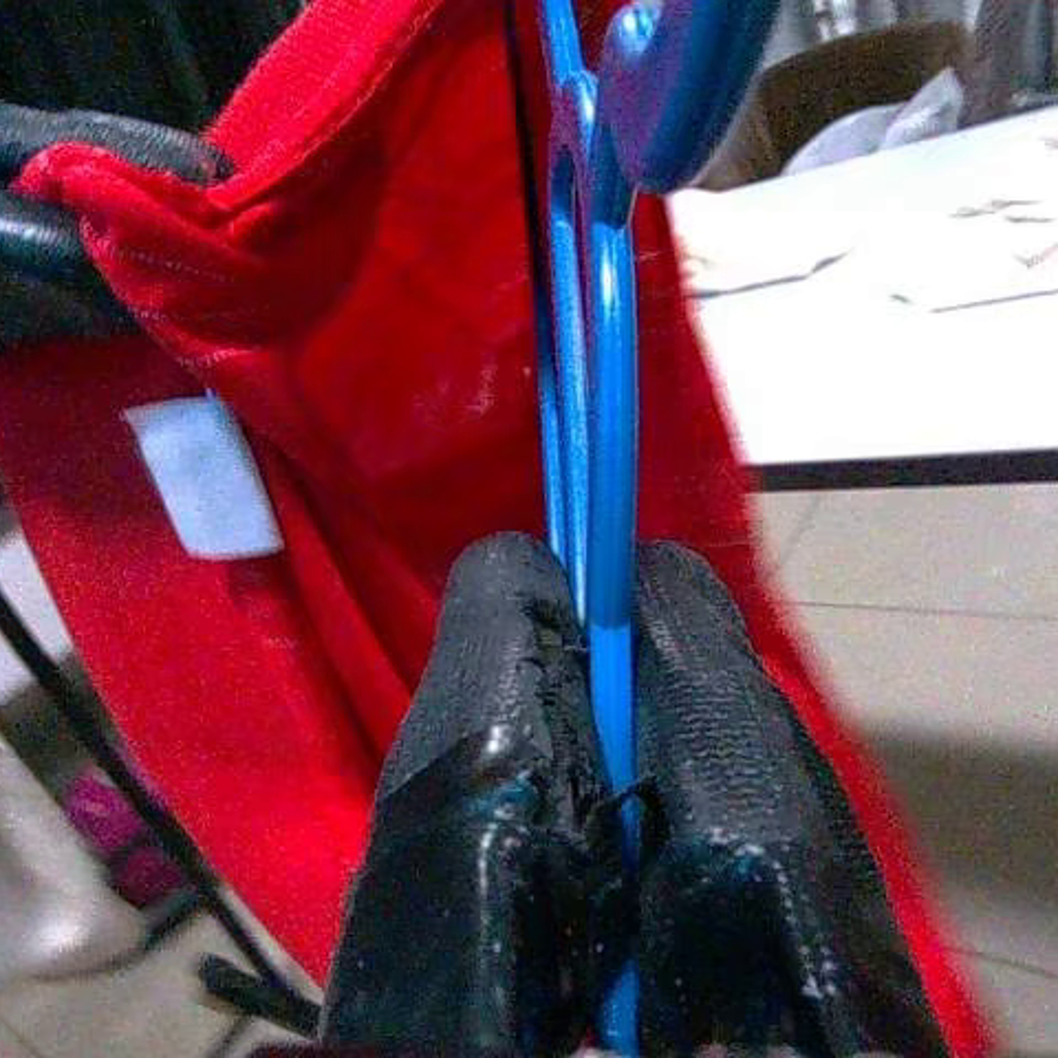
1. What depth would a depth sensor at the camera report for the white label? Reply in plain English.
About 146 millimeters from the camera.
2. What's the end-to-end length of the white label? Reply in plain English.
Around 28 millimeters long.
